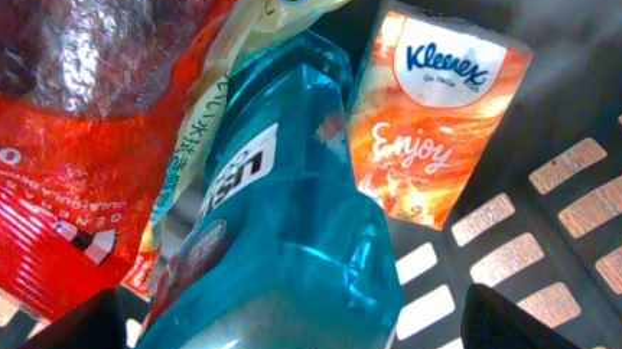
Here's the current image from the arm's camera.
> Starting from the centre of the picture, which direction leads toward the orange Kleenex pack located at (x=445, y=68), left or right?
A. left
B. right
B
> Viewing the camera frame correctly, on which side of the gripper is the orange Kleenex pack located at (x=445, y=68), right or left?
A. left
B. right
B
